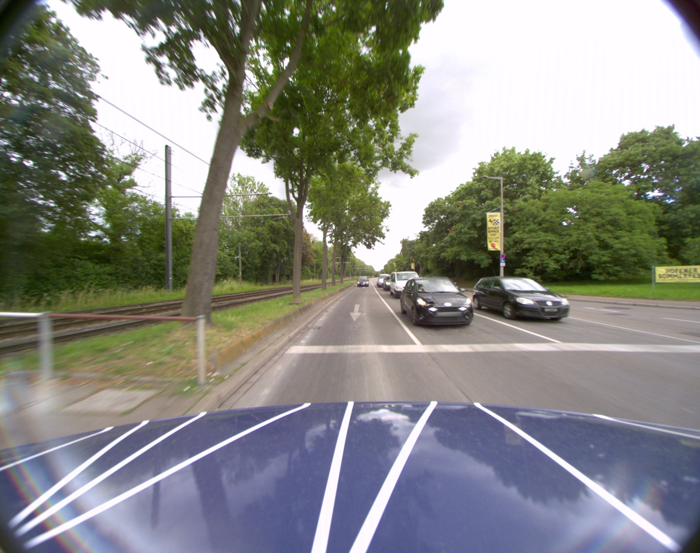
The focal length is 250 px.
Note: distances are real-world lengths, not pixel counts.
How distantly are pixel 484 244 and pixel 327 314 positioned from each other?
23.0 m

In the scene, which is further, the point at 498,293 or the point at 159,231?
the point at 159,231

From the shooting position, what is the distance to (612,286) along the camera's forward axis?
59.3ft

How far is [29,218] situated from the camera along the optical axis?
38.0ft

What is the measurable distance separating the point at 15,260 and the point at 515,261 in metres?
37.2

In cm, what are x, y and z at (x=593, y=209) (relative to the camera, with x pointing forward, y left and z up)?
(2028, -1997, 575)

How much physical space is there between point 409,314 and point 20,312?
613 inches

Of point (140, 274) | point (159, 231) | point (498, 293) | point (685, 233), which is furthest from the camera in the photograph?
point (685, 233)

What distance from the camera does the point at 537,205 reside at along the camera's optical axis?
75.5 ft

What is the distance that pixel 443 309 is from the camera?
6.80 m

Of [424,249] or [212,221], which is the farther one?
[424,249]

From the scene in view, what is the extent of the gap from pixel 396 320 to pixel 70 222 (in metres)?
17.2

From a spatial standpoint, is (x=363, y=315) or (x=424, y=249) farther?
(x=424, y=249)

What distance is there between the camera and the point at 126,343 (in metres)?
5.05

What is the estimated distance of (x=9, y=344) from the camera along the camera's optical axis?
657 cm

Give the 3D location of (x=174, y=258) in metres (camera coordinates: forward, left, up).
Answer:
(20.56, 14.76, 1.73)

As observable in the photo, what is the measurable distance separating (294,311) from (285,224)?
29.6 meters

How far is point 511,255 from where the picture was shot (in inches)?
1003

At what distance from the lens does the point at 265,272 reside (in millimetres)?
38713

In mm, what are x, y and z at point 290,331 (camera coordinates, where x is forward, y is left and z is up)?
(6998, 1727, -1491)

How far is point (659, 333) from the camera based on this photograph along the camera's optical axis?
263 inches

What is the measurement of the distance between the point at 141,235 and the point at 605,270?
41242 millimetres

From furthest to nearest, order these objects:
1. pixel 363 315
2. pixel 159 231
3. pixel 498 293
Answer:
pixel 159 231 → pixel 363 315 → pixel 498 293
